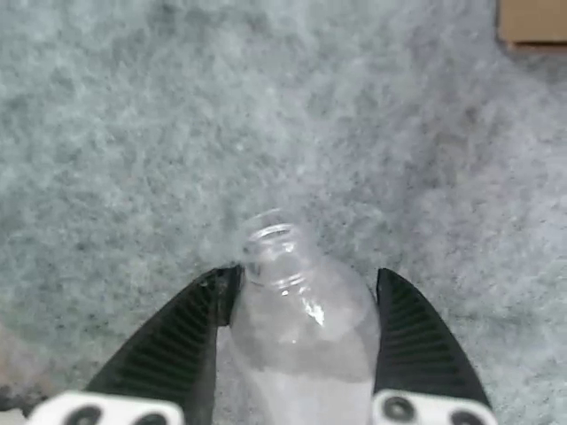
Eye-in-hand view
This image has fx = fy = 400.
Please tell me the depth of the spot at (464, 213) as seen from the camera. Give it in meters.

0.135 m

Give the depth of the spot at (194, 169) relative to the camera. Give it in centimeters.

11.3 cm

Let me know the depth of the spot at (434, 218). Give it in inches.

5.2 in

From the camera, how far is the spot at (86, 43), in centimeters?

9.8 cm

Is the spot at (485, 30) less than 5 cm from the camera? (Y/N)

N

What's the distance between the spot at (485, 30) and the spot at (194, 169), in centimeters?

9.3 cm

